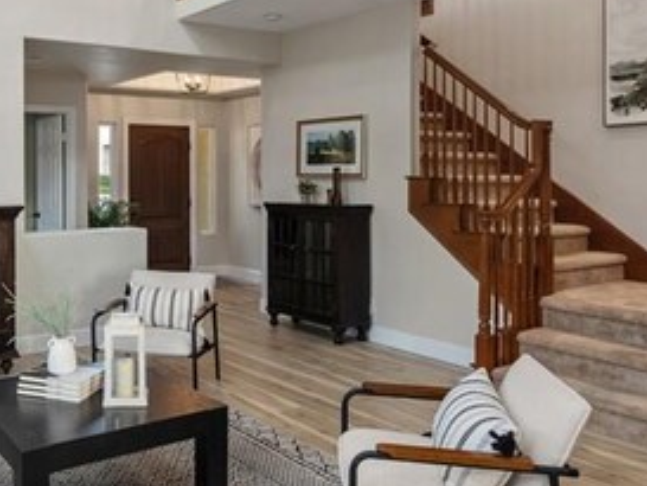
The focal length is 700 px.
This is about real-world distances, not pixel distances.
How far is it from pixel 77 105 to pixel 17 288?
114 inches

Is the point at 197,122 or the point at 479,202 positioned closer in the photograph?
the point at 479,202

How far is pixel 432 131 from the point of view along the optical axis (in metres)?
5.94

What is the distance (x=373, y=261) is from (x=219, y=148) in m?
4.31

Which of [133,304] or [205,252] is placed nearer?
[133,304]

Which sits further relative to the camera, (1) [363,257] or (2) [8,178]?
(1) [363,257]

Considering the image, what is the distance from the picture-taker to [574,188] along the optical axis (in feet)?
20.3

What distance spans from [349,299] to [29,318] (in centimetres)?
256

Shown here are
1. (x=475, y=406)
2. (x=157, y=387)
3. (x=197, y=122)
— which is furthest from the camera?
(x=197, y=122)

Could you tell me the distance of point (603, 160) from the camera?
5999 millimetres

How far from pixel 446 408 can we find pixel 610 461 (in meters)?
1.64

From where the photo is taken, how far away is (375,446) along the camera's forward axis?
2.48 meters

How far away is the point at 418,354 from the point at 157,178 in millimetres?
4661

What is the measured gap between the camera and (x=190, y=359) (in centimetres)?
463

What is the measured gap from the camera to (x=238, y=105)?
9.48 metres

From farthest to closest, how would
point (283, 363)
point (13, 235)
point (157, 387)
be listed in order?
point (283, 363) → point (13, 235) → point (157, 387)

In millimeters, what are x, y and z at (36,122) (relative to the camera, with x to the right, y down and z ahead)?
(-3258, -1373, 7426)

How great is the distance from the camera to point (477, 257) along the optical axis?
534 cm

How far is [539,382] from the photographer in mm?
2587

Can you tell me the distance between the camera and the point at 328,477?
130 inches

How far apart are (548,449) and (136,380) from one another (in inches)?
59.5

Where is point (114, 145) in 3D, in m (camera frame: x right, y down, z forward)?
(-2.68, -1.25, 8.59)

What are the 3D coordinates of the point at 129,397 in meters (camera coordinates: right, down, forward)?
(-0.81, 0.64, 2.85)
